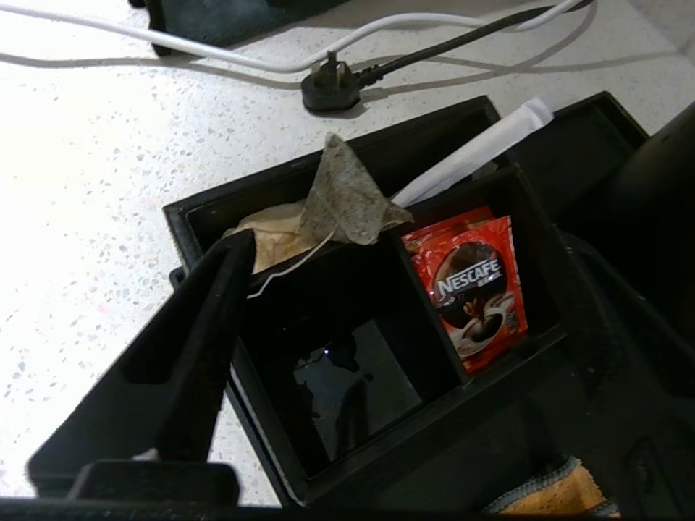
Can you see whether the spot at pixel 48,343 or the spot at pixel 654,72 is farther from the camera?
=> The spot at pixel 654,72
Relative to the camera, is the spot at pixel 177,115 farther off than the spot at pixel 414,476?
=> Yes
Can you tell how far the spot at pixel 265,98 is from the camera? In cm, please.
=> About 32.4 centimeters
Estimate depth: the spot at pixel 533,412. In cm, please.
=> About 25.1 centimeters
In this picture, how far from the camera is the spot at pixel 244,123? In cm, please.
=> About 31.1 centimeters
Please estimate how far the spot at pixel 533,412 lies from the spot at pixel 414,476. In cm, please.
=> About 7.7 centimeters
Report the point-to-point distance between the spot at pixel 265,98 and the spot at pixel 48,343. In cm, please.
=> About 19.9 centimeters
